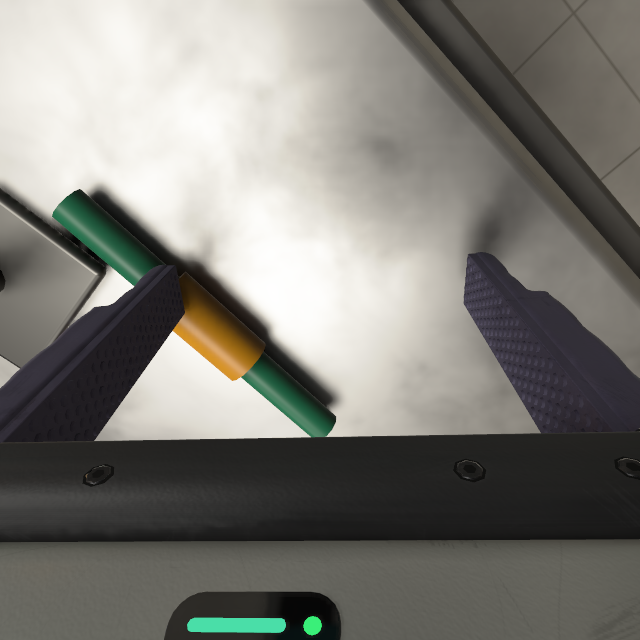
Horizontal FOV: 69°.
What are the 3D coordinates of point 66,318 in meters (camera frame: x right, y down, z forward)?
(-0.134, -0.001, 0.243)

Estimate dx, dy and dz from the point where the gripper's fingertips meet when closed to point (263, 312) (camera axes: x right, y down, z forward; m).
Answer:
(-0.030, 0.012, 0.033)

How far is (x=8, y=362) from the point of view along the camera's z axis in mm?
271

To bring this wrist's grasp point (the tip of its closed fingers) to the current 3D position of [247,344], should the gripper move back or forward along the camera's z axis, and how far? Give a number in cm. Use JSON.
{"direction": "forward", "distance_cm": 2.1}

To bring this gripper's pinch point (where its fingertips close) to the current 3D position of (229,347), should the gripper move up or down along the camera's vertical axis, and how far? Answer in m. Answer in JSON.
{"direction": "down", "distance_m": 0.030}

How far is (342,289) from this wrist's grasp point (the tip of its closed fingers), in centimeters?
2.5

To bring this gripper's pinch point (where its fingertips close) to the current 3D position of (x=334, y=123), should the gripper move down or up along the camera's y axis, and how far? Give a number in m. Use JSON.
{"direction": "up", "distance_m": 0.067}

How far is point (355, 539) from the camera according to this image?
0.207ft

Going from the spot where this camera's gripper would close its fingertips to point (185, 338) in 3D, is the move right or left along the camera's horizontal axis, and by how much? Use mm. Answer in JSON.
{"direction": "left", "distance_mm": 66}

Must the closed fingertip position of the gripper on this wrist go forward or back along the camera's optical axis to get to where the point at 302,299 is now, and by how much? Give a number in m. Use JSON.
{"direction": "forward", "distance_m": 0.027}

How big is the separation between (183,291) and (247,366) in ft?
0.156

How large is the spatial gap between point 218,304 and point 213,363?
30mm

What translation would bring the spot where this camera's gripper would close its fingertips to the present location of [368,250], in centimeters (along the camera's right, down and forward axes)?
(2.3, -1.7, 1.2)

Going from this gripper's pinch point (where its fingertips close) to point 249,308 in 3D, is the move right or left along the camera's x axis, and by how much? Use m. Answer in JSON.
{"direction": "left", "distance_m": 0.037}

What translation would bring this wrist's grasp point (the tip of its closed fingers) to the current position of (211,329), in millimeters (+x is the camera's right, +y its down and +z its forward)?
(-52, 21, 13)

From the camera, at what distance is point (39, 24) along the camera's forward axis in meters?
0.186

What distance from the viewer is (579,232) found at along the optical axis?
8.20 inches

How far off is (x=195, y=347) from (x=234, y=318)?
0.024m

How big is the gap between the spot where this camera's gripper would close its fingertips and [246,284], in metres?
0.046

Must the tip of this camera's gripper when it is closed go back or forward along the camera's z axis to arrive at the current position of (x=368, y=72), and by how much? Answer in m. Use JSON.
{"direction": "back", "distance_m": 0.023}
